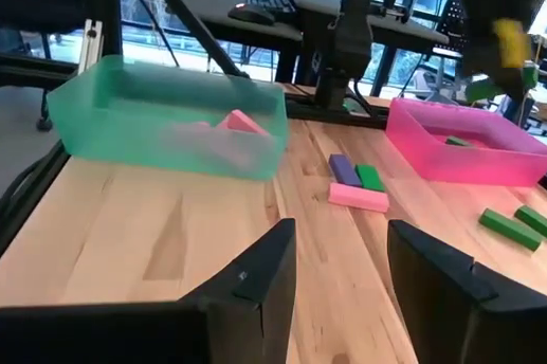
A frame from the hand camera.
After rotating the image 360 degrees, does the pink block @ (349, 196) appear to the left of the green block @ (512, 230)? yes
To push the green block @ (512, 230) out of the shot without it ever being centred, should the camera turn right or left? left
